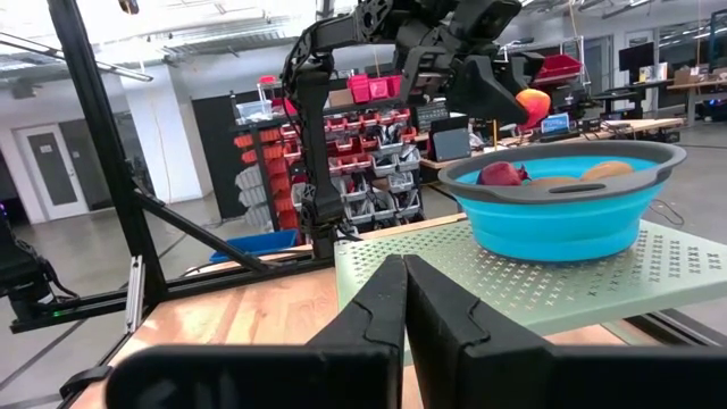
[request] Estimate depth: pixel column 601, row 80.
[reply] 4.92 m
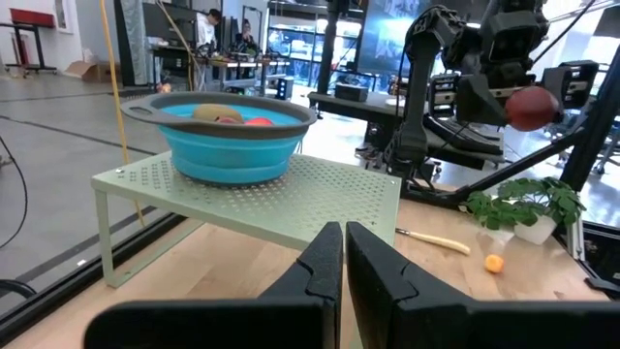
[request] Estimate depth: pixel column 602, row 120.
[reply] 0.62 m
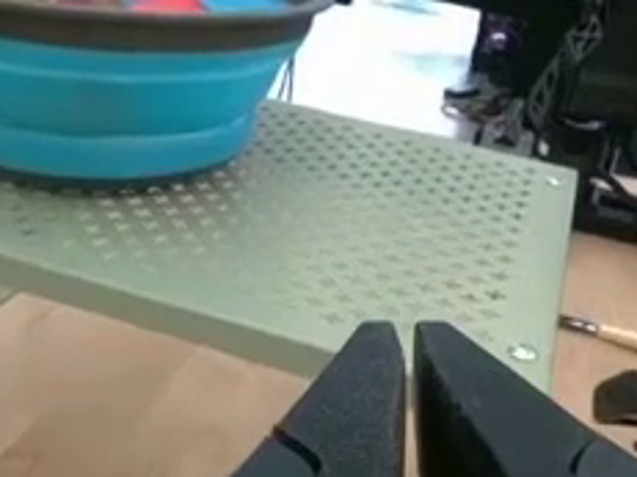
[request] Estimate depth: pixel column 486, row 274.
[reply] 0.33 m
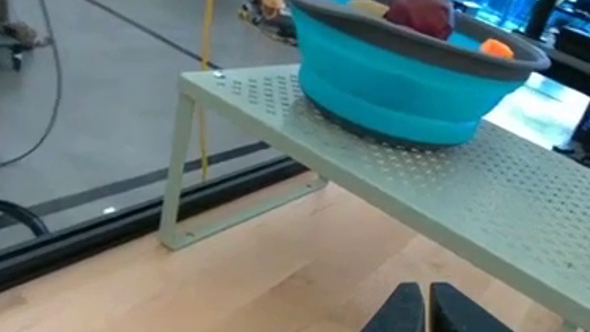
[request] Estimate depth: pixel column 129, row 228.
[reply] 0.44 m
